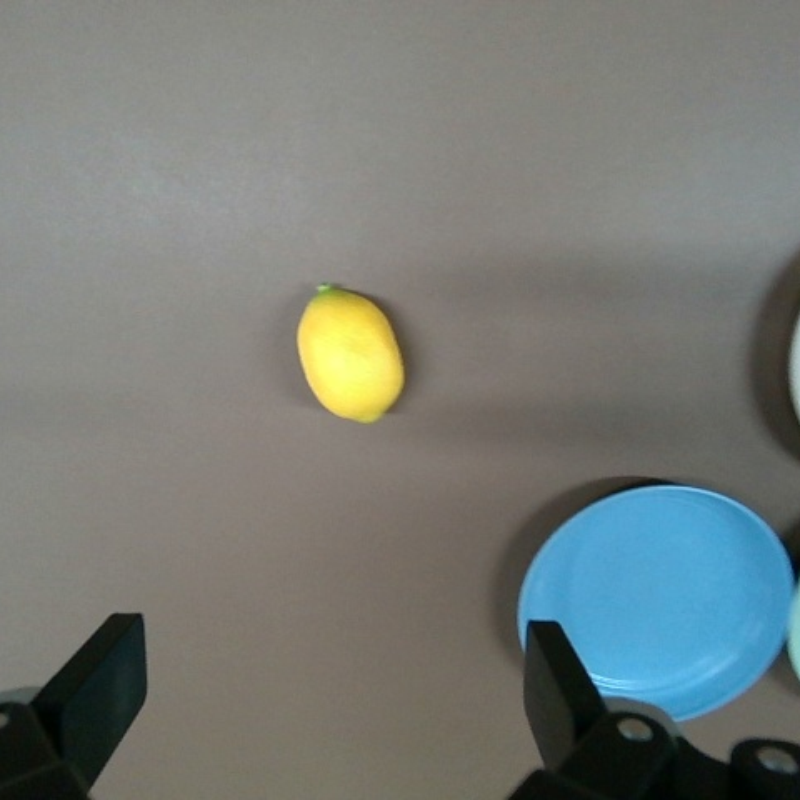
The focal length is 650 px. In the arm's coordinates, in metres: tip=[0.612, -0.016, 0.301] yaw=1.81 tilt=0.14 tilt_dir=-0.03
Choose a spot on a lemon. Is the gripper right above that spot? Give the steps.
Lemon: at (347, 342)
Where the gripper would land: (376, 412)
Gap right in the image: about -0.017 m
Gap up in the image: about 0.047 m
Image right, in the arm's axes = (cos(yaw), sin(yaw)) = (cos(1.81), sin(1.81)) = (-0.237, 0.972)
Image up, in the arm's axes = (-sin(yaw), cos(yaw)) = (-0.972, -0.237)
Move = gap right * image right + gap up * image up = -0.017 * (-0.237, 0.972) + 0.047 * (-0.972, -0.237) = (-0.042, -0.028) m
New position = tip + move = (0.612, -0.016) + (-0.042, -0.028) = (0.570, -0.044) m
Length of the move = sqrt((-0.042)^2 + (-0.028)^2) = 0.050 m
Lined up (within 0.02 m)? 0.050 >= 0.02, so no
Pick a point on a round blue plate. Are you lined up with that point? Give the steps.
Round blue plate: at (665, 582)
Where the gripper would land: (376, 412)
Gap right in the image: about 0.215 m
Gap up in the image: about -0.144 m
Image right, in the arm's axes = (cos(yaw), sin(yaw)) = (cos(1.81), sin(1.81)) = (-0.237, 0.972)
Image up, in the arm's axes = (-sin(yaw), cos(yaw)) = (-0.972, -0.237)
Move = gap right * image right + gap up * image up = 0.215 * (-0.237, 0.972) + (-0.144) * (-0.972, -0.237) = (0.089, 0.243) m
New position = tip + move = (0.612, -0.016) + (0.089, 0.243) = (0.701, 0.227) m
Length of the move = sqrt(0.089^2 + 0.243^2) = 0.259 m
Lined up (within 0.02 m)? 0.259 >= 0.02, so no
